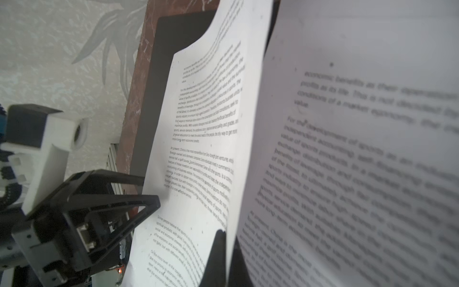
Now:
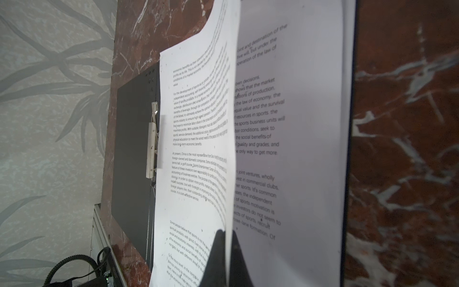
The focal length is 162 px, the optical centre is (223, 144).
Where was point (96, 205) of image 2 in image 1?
[112, 145]
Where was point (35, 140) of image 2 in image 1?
[48, 55]
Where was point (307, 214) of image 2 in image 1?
out of view
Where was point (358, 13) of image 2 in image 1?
out of view
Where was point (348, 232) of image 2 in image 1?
out of view
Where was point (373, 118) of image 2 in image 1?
out of view
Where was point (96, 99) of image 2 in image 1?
[124, 18]
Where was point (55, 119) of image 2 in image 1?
[72, 33]
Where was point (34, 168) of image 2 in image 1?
[47, 91]
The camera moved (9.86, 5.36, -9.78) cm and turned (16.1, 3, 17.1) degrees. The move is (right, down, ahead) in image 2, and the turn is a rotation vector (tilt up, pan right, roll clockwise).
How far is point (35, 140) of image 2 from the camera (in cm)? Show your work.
Same point in image 1: (48, 55)
Lens distortion: small, but non-square pixels can throw off triangulation
Depth by eye ≈ 46.6 cm
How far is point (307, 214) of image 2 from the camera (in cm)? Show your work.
Same point in image 1: out of view, so can't triangulate
Depth by eye ≈ 9.9 cm
